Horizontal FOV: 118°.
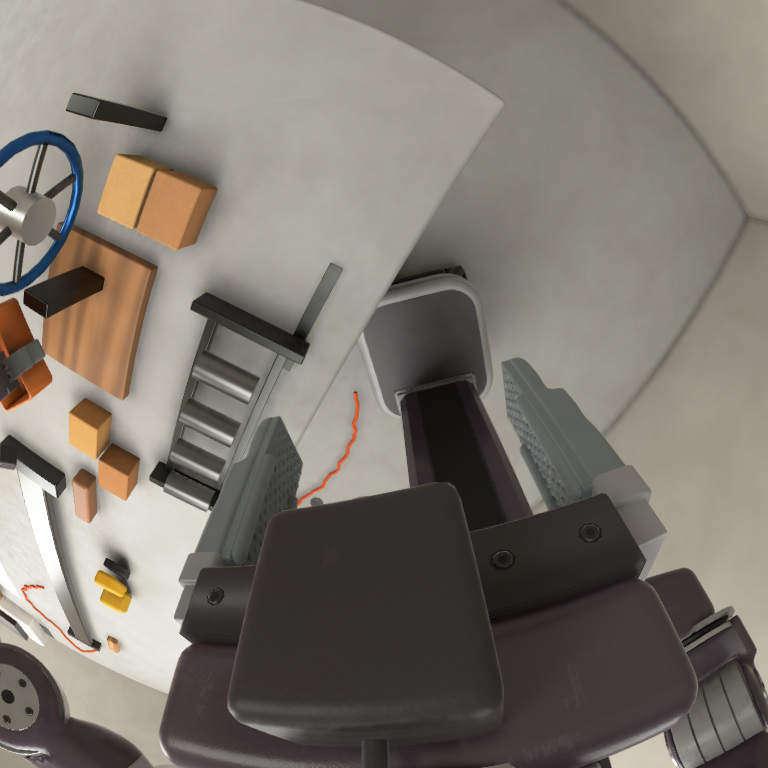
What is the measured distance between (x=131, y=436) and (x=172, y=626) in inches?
38.54

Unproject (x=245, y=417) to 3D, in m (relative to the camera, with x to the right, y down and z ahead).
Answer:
(-0.236, 0.057, 0.604)

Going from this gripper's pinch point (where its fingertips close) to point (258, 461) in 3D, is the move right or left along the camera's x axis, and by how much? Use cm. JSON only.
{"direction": "left", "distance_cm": 5.1}

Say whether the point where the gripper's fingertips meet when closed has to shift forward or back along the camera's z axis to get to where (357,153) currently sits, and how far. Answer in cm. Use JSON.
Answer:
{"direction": "forward", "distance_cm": 26.2}

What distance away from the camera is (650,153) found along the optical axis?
39.72 inches

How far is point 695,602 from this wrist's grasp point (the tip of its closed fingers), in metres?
0.37

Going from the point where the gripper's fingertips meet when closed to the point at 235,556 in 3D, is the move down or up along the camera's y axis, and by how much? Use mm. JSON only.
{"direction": "down", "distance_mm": 35}

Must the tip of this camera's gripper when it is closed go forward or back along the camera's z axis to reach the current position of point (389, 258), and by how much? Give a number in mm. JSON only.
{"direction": "forward", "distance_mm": 332}

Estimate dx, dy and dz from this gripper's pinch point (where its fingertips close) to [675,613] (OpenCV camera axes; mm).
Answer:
(271, 203, 70)

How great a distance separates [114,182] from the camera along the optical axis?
0.36m

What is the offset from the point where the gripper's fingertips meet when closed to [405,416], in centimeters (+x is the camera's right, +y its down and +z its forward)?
(5.8, 8.2, 93.3)

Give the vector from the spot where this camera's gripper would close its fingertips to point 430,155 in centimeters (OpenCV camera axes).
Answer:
(5.6, -31.4, 26.5)

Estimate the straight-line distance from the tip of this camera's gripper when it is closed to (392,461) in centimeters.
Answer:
153.3

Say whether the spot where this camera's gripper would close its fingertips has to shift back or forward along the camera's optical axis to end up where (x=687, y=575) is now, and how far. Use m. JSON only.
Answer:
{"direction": "forward", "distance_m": 0.106}

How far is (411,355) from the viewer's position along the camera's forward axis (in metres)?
1.14

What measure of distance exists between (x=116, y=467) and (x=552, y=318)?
147.4cm

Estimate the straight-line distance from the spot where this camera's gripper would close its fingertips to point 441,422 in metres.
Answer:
0.86

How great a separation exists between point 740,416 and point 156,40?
1926 millimetres

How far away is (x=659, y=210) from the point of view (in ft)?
3.67

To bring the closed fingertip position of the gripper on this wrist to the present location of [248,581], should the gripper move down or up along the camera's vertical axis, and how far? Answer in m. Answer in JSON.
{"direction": "down", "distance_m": 0.029}
